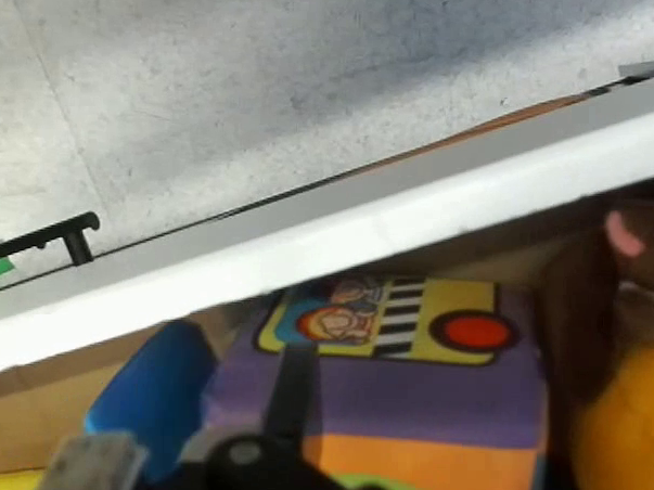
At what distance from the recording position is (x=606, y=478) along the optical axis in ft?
0.660

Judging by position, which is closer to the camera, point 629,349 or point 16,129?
point 629,349

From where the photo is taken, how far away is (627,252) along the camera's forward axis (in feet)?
0.615

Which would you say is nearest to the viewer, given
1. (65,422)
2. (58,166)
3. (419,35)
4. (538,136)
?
(538,136)

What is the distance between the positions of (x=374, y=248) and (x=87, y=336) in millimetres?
76

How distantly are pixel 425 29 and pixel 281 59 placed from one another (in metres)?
0.135

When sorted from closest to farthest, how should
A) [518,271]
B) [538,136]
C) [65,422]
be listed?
[538,136] → [518,271] → [65,422]

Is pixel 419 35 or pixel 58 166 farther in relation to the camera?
pixel 58 166

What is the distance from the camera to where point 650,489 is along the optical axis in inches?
7.57

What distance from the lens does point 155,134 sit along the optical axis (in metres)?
0.796

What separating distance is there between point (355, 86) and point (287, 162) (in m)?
0.097

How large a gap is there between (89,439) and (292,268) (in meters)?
0.087

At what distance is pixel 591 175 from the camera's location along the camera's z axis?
0.171m

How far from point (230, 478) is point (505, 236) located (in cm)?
15.3

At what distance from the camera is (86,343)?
206mm

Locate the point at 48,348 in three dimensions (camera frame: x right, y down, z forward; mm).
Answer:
(-69, 26, 207)

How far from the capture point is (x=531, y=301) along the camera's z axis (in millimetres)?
231

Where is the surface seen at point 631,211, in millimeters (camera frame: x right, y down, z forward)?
(73, -8, 186)

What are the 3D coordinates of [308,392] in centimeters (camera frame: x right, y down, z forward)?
(-0.3, 2.4, 13.1)

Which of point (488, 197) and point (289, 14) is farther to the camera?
point (289, 14)

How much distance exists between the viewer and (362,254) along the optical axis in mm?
190

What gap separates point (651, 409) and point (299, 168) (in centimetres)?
59.2

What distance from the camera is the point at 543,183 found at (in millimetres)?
174
